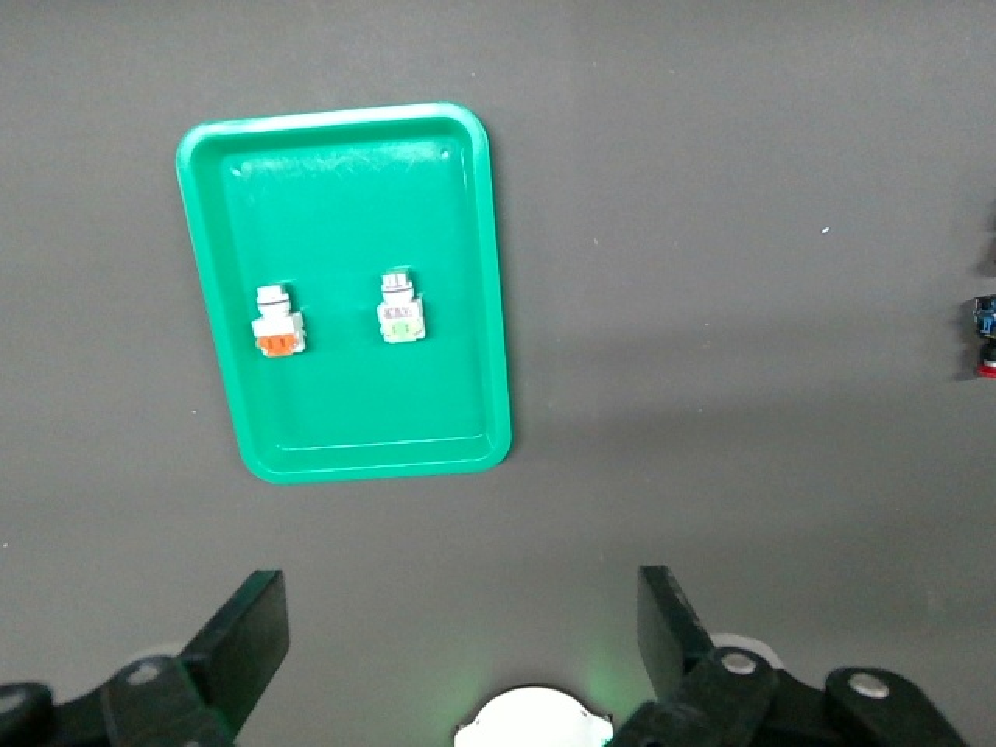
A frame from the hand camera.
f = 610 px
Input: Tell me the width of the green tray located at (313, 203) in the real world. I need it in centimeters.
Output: roughly 26.3 cm
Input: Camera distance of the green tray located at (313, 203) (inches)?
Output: roughly 21.2 in
